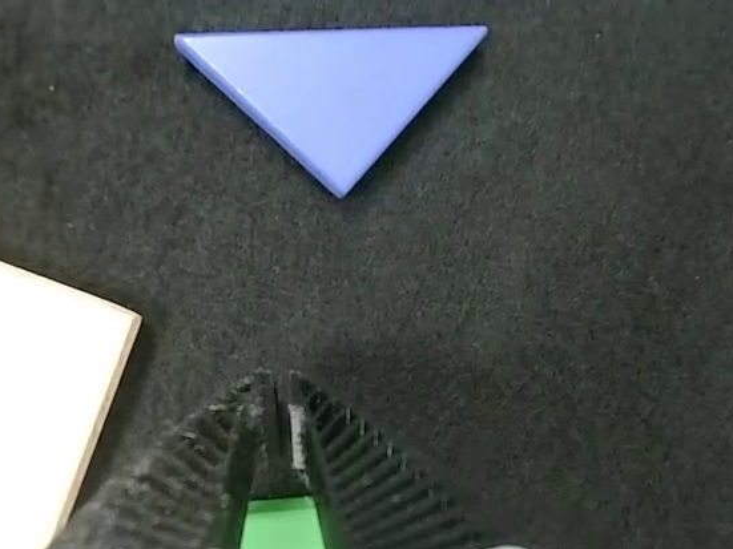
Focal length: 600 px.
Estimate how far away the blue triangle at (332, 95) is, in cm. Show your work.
True size ≈ 3.5 cm
Opposite edges: (331, 30), (335, 196)
Apparent size = √((335 - 331)² + (196 - 30)²) = 166 px
Distance from the camera = focal length × true size / apparent size = 600 × 3.5 / 166 = 12.7 cm
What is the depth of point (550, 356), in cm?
14.5
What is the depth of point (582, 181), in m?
0.143
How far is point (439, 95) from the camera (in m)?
0.140
